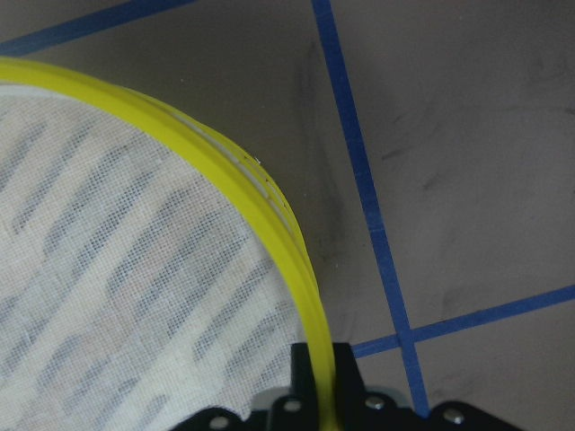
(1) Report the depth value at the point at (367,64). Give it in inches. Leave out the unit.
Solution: 9.4
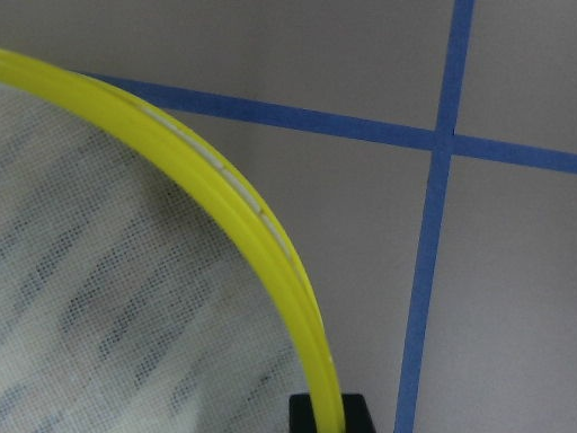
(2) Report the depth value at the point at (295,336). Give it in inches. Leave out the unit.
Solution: 5.0
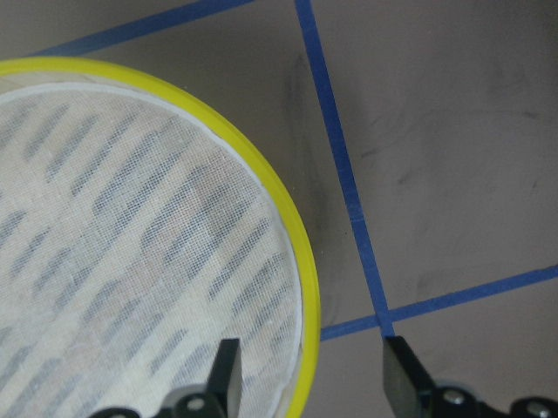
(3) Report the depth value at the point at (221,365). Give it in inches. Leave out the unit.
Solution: 5.2
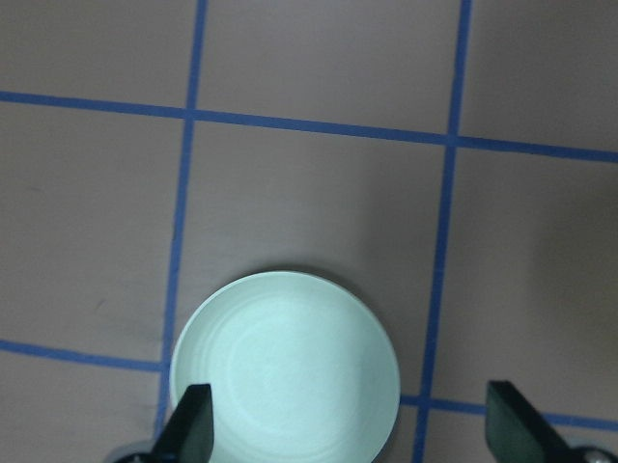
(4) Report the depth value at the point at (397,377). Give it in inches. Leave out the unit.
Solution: 15.3
